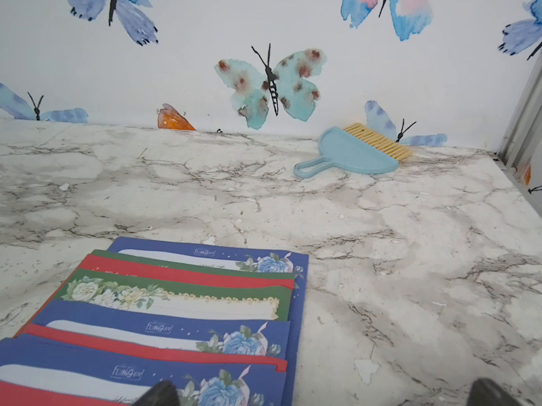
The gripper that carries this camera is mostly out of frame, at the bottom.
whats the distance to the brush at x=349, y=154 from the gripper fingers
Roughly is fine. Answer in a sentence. From the end effector fingertips to the brush at x=349, y=154 it is 13 in.
